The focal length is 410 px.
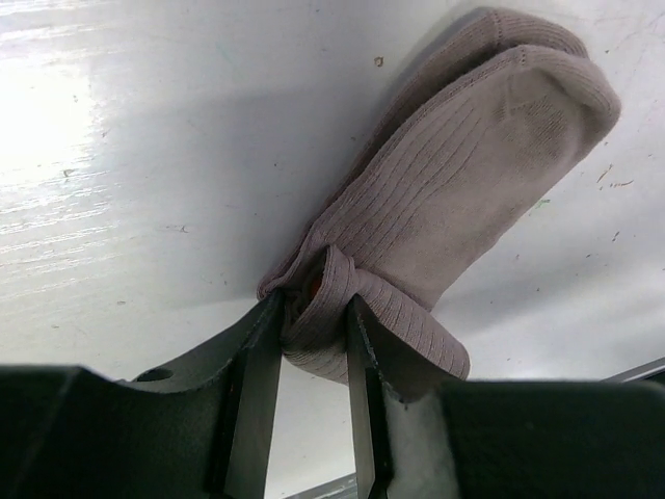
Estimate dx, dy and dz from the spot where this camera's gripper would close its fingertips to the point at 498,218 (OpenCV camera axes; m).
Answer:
(0.074, -0.031, 0.015)

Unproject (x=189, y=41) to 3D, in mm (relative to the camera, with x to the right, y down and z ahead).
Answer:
(-33, -50, 95)

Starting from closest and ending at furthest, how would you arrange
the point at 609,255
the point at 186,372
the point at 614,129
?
the point at 186,372
the point at 614,129
the point at 609,255

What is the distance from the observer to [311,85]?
0.111 m

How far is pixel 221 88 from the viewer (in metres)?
0.104

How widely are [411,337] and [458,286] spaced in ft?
0.172

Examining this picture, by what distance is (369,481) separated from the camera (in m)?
0.074

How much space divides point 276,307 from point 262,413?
3.6 centimetres

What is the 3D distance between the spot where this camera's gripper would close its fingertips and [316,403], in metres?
0.094

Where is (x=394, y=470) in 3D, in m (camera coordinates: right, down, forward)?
(0.009, 0.030, 0.055)

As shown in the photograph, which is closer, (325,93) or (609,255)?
(325,93)

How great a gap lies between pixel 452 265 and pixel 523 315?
0.285 feet

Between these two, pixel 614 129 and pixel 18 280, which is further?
pixel 614 129

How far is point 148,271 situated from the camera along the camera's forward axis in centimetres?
13.2

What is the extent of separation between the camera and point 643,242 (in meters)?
0.222

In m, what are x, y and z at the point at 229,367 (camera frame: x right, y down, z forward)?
(-0.020, 0.022, 0.079)

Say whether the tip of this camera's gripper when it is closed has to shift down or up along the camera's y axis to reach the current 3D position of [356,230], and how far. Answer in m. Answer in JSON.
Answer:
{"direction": "up", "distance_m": 0.025}

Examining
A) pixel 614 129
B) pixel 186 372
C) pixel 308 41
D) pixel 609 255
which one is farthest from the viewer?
pixel 609 255

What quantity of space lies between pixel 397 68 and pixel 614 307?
23.8 cm

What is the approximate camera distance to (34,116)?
0.095 m

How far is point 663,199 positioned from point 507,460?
0.768 feet

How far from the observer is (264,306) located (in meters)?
0.125

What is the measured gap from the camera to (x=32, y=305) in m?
0.126

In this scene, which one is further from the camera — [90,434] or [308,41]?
[308,41]

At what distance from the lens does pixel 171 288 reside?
0.457 ft

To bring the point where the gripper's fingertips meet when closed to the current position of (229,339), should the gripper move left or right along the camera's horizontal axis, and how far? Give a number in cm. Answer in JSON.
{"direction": "left", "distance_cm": 1.8}

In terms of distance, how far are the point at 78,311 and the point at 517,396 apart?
5.54 inches
